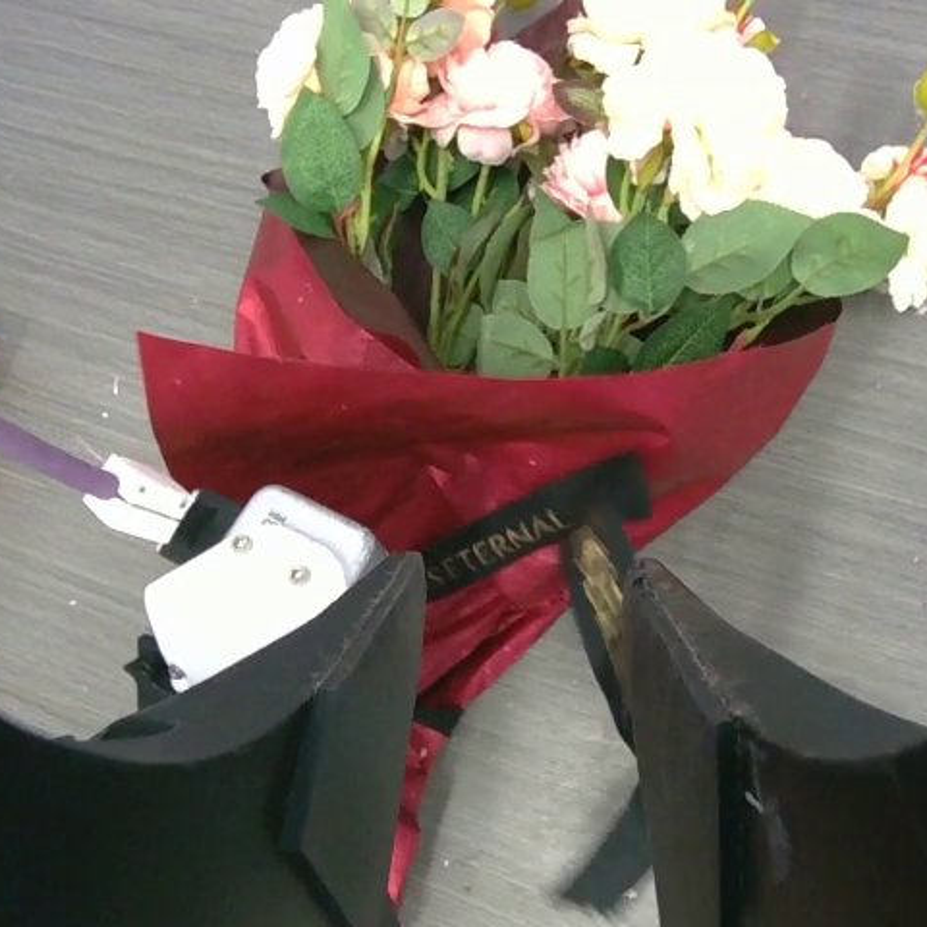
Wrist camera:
how far ahead along the gripper direction is the bouquet
[centimeters]
16.3 centimetres
Tell me whether the bouquet is left or right of the end effector.
Right
